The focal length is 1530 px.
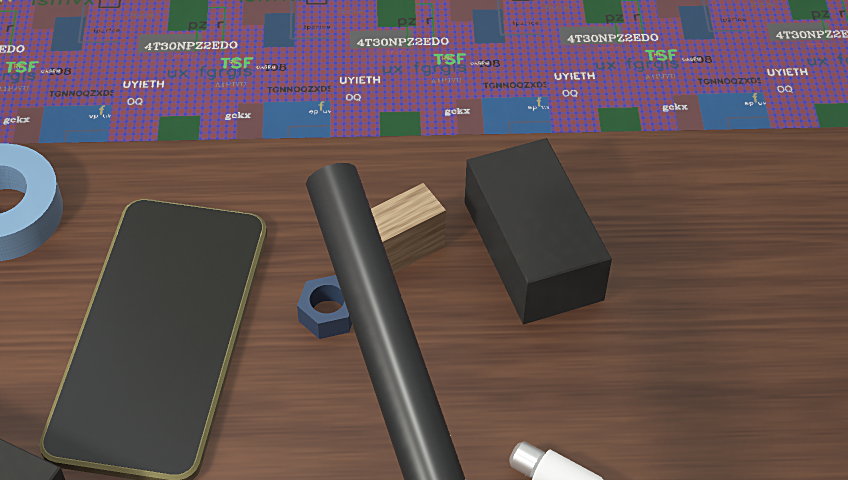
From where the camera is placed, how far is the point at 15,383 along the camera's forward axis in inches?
28.36

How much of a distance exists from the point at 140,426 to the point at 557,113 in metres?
1.332

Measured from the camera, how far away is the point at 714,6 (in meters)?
2.092

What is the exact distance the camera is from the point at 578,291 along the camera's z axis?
736 mm

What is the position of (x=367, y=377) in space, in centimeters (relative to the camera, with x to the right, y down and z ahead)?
(-2.7, 6.5, 72.4)

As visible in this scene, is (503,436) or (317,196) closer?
(317,196)

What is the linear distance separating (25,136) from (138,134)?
0.143 meters

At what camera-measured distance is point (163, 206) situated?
775 mm

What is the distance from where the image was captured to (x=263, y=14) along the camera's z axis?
2.074m

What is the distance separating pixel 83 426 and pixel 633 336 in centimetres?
26.3

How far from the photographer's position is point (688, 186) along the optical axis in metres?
0.797

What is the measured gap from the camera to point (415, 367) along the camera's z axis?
57.8 cm

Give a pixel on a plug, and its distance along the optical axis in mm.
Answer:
(547, 464), 678 mm

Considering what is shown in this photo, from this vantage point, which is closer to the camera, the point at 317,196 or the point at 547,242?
the point at 317,196

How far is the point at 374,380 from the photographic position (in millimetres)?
581

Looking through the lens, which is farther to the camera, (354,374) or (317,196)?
(354,374)

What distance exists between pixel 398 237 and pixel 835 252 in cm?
22.2

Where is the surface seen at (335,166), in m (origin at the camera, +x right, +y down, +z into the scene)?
(-0.035, -0.029, 0.613)

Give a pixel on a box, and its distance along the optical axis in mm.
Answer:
(536, 231), 732 mm
